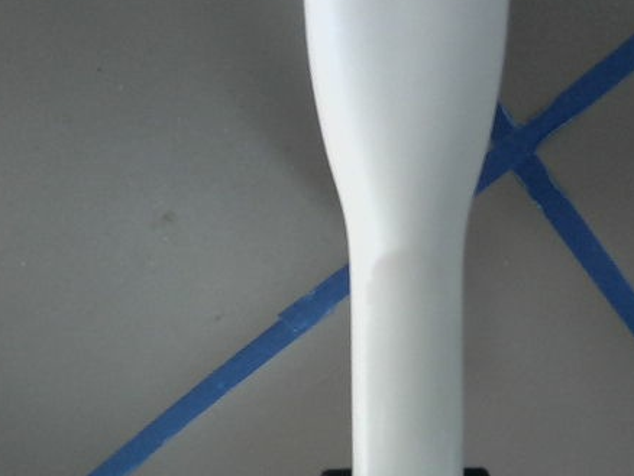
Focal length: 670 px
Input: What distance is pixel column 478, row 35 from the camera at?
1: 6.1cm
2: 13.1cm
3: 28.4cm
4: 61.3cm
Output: 2
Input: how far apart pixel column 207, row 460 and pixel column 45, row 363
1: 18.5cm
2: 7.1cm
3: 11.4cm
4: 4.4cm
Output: 2
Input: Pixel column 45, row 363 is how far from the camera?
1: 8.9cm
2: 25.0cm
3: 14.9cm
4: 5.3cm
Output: 2
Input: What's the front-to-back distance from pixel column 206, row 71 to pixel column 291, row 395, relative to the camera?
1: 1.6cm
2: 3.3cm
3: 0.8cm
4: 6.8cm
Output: 2
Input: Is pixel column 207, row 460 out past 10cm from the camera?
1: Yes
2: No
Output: 1
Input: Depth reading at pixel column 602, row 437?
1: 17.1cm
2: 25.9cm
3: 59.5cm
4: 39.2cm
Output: 2
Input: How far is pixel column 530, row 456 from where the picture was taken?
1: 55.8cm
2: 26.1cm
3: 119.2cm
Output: 2
